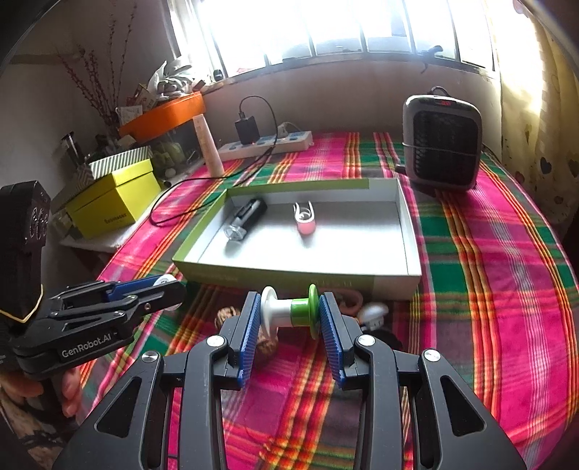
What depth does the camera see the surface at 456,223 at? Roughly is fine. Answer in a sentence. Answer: I'd say 21 centimetres.
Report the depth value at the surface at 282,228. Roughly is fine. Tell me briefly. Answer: Somewhere near 27 centimetres.
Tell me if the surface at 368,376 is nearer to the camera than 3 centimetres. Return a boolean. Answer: false
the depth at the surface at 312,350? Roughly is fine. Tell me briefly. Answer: Maybe 16 centimetres.
